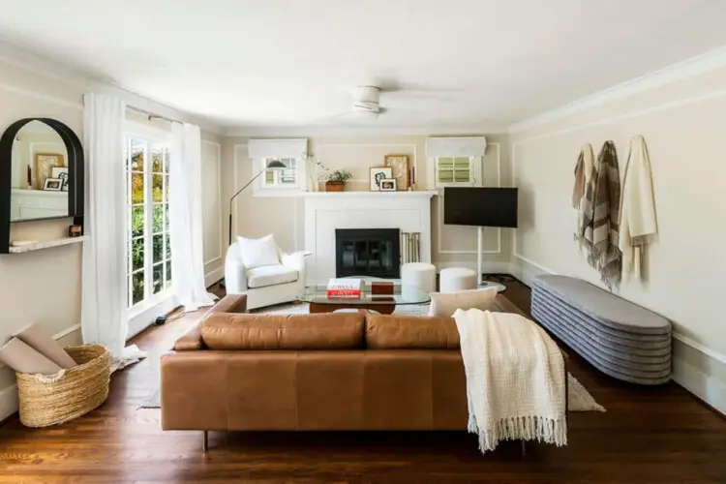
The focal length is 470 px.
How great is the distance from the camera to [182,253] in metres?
5.29

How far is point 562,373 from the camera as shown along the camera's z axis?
7.44 ft

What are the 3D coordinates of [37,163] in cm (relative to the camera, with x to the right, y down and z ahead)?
(-214, -52, 308)

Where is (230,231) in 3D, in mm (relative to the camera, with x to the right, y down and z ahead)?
(-1972, -152, 6984)

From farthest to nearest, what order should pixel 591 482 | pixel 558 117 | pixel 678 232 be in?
pixel 558 117 > pixel 678 232 > pixel 591 482

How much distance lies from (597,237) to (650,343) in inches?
42.7

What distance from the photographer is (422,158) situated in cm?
714

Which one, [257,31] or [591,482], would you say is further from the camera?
[257,31]

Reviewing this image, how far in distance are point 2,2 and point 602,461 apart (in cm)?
375

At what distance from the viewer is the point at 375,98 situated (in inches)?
163

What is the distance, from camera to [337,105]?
16.8 feet

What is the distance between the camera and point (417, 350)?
7.88 feet

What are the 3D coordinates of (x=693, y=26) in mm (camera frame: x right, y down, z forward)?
(1806, -1176, 2557)

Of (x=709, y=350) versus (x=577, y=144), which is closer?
(x=709, y=350)

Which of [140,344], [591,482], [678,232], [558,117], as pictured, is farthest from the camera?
[558,117]

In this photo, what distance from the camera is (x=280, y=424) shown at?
7.88 ft

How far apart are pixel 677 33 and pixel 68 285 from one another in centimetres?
434

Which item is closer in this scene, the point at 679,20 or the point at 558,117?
the point at 679,20

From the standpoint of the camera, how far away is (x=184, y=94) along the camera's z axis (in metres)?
4.44

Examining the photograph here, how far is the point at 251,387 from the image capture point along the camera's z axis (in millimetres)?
2361

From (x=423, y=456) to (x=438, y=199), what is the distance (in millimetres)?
5118

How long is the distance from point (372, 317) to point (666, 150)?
260cm

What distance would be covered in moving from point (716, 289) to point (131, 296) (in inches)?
190
